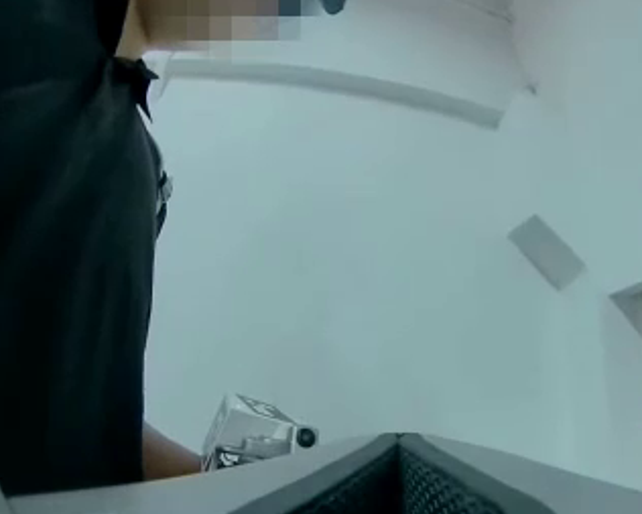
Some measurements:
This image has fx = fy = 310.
1. I'd like the distance from the camera to the point at <216, 216>.
a: 0.239 m
b: 0.467 m
c: 1.780 m
d: 0.912 m
d: 0.912 m
2. I'd like the distance from the camera to the point at <387, 350>.
a: 2.699 m
b: 0.384 m
c: 0.736 m
d: 1.409 m
c: 0.736 m
3. I'd like the distance from the camera to the point at <638, 100>.
a: 0.932 m
b: 1.677 m
c: 0.518 m
d: 3.016 m
c: 0.518 m
4. I'd like the distance from the camera to the point at <425, 116>.
a: 2.041 m
b: 1.076 m
b: 1.076 m
5. I'd like the distance from the camera to the point at <248, 328>.
a: 2.911 m
b: 5.641 m
c: 1.502 m
d: 0.775 m
d: 0.775 m
